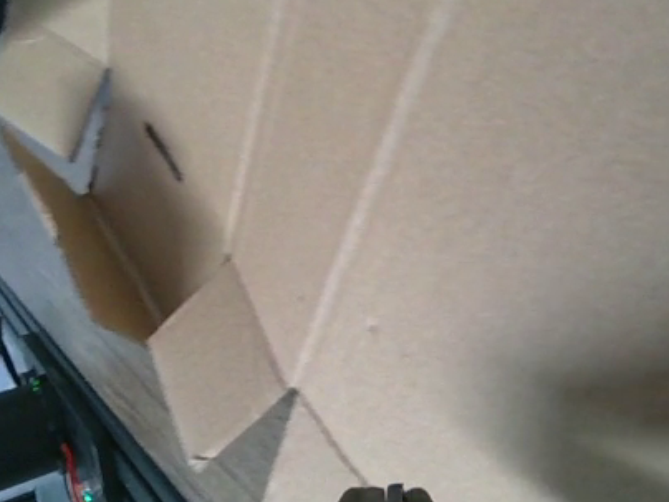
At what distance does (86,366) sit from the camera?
0.385 m

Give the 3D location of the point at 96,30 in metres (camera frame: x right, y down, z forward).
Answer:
(-0.083, -0.077, 0.235)

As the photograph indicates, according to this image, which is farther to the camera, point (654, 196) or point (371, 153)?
point (371, 153)

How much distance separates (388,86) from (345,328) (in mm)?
54

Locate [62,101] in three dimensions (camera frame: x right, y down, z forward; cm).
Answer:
(-10.1, -5.5, 25.0)

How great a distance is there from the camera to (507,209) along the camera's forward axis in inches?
3.86

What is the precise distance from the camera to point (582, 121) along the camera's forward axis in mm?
85

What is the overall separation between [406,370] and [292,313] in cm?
4.2

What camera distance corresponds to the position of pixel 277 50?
0.143 meters

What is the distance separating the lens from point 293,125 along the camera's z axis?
143 mm

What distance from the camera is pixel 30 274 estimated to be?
46.4 centimetres

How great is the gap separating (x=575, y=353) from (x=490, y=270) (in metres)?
0.019

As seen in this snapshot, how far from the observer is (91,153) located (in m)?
0.275

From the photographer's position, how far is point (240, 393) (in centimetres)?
17.2

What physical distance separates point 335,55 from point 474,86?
37 millimetres

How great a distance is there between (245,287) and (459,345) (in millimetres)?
82

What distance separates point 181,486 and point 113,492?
0.121 m

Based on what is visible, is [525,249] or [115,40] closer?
[525,249]

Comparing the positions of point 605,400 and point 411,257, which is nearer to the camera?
point 605,400

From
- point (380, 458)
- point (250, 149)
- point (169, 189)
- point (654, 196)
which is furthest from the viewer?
point (169, 189)

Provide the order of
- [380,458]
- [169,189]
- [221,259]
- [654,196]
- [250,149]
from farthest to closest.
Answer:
[169,189], [221,259], [250,149], [380,458], [654,196]

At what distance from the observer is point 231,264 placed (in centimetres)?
18.5

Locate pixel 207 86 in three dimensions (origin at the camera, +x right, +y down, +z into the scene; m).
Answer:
(-0.033, -0.043, 0.174)
